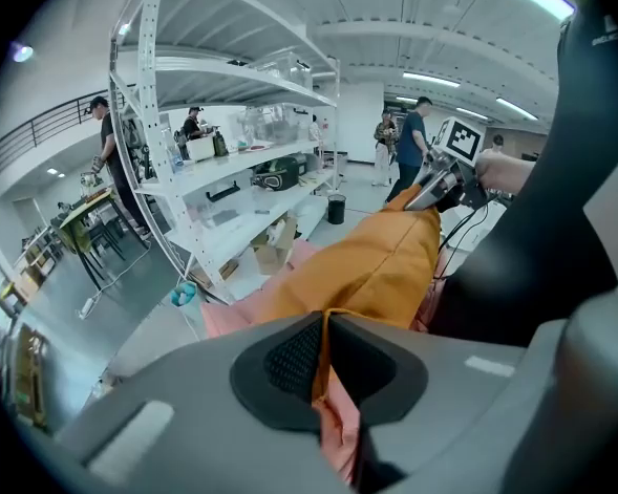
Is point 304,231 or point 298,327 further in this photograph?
point 304,231

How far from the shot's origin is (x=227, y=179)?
67.5 centimetres

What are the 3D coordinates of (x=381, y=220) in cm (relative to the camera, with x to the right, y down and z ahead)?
(11.1, -4.0, 22.5)

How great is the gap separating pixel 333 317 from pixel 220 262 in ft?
2.412

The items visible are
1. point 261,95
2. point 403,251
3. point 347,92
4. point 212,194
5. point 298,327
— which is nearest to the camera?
point 298,327

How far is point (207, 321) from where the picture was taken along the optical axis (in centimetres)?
52.7

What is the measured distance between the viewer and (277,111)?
85.3 cm

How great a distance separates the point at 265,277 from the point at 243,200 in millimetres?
619

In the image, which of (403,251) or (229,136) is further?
(229,136)

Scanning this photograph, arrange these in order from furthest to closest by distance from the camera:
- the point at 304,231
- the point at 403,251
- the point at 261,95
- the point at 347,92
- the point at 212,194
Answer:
the point at 347,92 > the point at 304,231 > the point at 261,95 > the point at 212,194 > the point at 403,251

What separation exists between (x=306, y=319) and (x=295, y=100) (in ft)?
5.413

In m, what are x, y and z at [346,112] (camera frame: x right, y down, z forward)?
(1.144, -4.318, 3.997)

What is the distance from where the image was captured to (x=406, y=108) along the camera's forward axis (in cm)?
359.1

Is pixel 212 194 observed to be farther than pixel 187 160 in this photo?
No

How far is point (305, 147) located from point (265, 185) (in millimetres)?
486

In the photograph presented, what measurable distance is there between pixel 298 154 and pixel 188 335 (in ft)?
6.325

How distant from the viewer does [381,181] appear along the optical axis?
3240 mm

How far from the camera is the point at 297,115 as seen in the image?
0.971m

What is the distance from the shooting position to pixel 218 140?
769mm

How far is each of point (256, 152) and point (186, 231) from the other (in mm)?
557

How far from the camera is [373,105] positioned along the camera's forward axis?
3.643m

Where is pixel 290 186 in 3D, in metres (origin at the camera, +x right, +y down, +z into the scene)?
(-0.178, -0.556, 1.385)

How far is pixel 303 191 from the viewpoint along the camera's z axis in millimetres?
1331
